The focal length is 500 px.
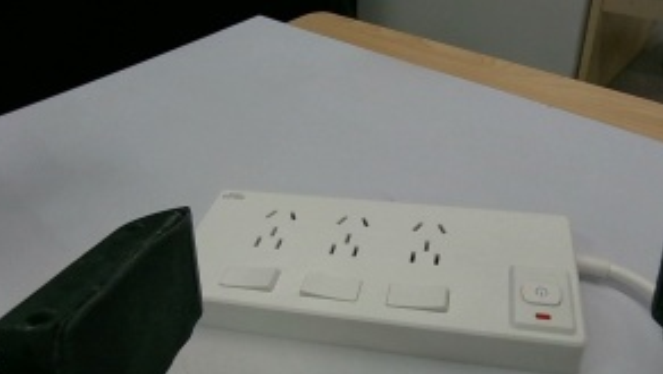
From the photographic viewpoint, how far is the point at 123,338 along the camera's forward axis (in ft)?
0.23

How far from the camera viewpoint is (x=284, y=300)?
247mm

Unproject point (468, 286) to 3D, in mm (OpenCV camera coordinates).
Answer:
(68, 49, 236)

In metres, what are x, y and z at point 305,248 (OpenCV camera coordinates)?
(-0.014, 0.034, 0.273)

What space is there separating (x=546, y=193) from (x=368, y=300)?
0.16 m

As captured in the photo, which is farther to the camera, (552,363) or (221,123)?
(221,123)

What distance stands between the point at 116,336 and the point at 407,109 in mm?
376

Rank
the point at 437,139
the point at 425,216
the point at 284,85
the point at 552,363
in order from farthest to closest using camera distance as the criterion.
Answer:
the point at 284,85 > the point at 437,139 > the point at 425,216 > the point at 552,363

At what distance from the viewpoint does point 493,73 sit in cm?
49.8

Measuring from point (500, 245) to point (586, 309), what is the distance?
2.16 inches

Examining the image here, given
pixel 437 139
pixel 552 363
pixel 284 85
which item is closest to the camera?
pixel 552 363

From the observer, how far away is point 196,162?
40.0cm

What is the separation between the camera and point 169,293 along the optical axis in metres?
0.08

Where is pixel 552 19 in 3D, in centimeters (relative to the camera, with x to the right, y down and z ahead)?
(63.7, -48.5, 136.5)

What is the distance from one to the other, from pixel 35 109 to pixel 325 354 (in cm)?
41.7

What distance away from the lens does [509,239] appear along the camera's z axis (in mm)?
257

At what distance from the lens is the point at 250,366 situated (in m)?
0.25

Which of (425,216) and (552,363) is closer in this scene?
(552,363)

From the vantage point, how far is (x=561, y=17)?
4.422ft

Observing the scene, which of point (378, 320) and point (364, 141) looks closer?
point (378, 320)

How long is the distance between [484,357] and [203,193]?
9.01 inches

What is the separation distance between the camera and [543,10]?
1.37 meters

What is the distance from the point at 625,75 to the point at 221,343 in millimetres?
1784
